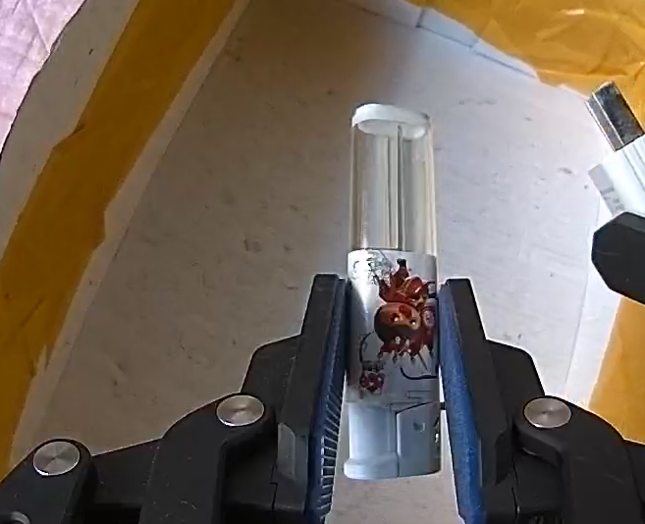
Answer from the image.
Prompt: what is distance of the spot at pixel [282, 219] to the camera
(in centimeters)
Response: 27.2 cm

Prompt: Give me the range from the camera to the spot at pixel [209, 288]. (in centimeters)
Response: 26.0 cm

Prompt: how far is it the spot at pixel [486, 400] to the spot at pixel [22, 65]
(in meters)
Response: 0.288 m

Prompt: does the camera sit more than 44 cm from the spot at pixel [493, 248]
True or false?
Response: false

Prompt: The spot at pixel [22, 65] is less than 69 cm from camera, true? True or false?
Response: true

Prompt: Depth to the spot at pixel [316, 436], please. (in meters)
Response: 0.083 m

